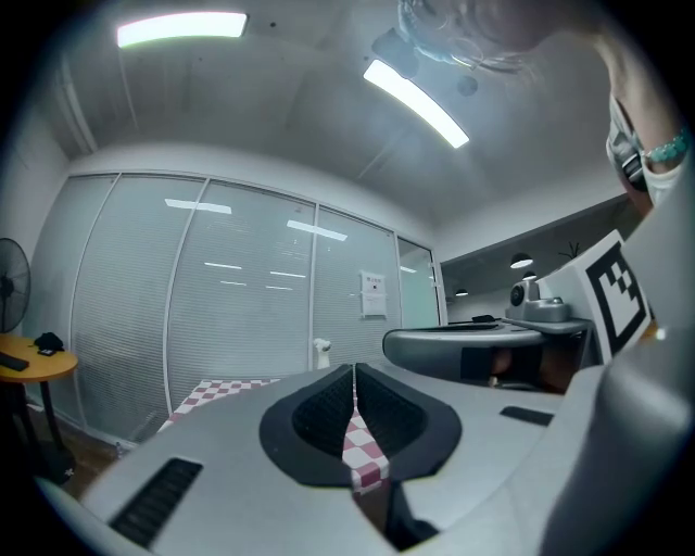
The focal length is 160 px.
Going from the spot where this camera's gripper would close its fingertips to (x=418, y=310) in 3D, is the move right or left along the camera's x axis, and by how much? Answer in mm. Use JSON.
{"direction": "right", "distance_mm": 924}

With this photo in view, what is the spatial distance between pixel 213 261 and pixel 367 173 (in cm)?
215.5

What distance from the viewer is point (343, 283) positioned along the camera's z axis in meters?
1.553

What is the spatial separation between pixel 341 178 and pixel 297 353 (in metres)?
1.997

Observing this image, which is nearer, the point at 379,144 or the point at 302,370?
the point at 302,370

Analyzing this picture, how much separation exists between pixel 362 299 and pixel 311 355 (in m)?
0.717

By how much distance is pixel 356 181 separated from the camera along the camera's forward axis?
198.7cm

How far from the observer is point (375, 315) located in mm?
1657

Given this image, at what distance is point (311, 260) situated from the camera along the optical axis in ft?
4.729

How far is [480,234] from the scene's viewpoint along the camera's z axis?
2.006 metres

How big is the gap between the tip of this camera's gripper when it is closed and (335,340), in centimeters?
136.4

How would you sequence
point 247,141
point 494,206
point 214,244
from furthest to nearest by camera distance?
1. point 494,206
2. point 247,141
3. point 214,244

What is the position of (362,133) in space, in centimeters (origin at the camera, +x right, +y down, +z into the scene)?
(16.2, -188.0, 167.5)

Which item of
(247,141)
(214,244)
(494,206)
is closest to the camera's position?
(214,244)

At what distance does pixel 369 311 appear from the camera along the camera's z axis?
1631 millimetres

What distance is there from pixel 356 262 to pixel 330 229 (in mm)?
429

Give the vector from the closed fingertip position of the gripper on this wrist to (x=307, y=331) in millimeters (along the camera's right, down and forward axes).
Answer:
(-348, 371, 1172)

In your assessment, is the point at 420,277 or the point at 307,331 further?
the point at 420,277

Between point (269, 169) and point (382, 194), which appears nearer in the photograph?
point (269, 169)

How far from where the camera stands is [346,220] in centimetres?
175.5

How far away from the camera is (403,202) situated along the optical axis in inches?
95.49

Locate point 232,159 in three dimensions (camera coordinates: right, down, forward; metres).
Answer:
(-1.163, -1.210, 1.208)

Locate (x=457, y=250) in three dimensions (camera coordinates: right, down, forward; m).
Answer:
(1.711, -0.469, 2.298)

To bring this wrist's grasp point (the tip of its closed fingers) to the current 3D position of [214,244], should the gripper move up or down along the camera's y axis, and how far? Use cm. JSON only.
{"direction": "up", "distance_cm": 32.6}

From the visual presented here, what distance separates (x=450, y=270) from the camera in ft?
15.979

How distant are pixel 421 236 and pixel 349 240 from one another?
56.19 inches

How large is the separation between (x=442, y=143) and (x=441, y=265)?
73.97 inches
